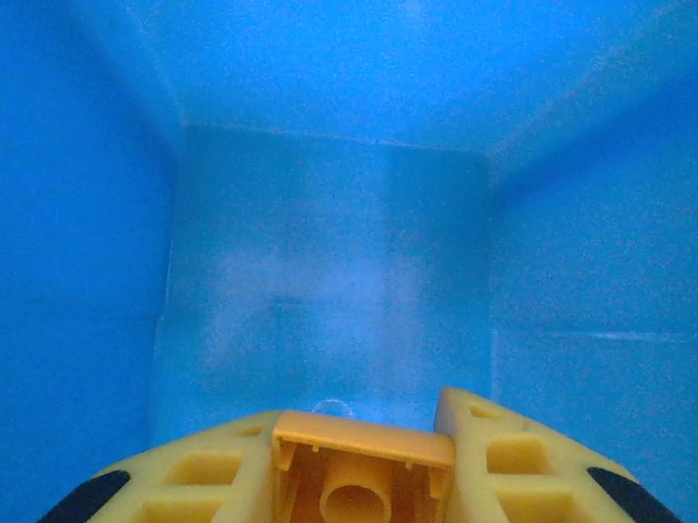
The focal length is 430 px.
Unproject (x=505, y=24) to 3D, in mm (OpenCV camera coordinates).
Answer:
(41, -63, 112)

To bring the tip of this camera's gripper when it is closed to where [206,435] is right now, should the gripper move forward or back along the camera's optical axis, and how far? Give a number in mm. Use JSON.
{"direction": "back", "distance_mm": 18}

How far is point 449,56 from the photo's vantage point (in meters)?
0.12

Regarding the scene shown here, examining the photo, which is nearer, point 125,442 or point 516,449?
point 516,449

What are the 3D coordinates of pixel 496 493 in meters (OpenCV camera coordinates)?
(0.020, 0.031, 0.057)

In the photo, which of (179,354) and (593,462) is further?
(179,354)

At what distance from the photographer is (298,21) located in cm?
11.2

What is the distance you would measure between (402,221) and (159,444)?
0.394 feet

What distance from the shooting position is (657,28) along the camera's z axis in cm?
10.7

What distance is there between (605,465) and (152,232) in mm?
138

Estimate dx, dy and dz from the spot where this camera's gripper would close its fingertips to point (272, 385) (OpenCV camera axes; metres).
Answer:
(-0.029, 0.009, 0.061)

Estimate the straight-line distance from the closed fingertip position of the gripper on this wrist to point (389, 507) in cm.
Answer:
2.2

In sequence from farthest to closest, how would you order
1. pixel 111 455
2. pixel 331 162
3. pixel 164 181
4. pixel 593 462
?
1. pixel 331 162
2. pixel 164 181
3. pixel 111 455
4. pixel 593 462

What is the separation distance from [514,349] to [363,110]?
108 mm

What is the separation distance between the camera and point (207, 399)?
150 millimetres

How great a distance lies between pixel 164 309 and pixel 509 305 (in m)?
0.13

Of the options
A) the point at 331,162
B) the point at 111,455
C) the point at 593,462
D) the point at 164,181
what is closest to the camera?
the point at 593,462

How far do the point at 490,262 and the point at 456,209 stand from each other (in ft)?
0.08

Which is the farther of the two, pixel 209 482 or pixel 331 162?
pixel 331 162

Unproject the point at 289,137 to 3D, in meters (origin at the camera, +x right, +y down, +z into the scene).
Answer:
(-0.024, -0.049, 0.168)

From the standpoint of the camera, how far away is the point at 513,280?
16.8 cm

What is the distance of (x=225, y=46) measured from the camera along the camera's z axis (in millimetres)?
123

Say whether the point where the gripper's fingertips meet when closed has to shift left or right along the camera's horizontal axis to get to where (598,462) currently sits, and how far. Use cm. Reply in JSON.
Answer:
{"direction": "right", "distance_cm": 3.6}

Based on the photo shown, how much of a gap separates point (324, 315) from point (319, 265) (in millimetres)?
19

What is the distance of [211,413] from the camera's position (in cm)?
14.9

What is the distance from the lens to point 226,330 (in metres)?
0.15

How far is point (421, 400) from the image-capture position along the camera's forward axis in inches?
6.36
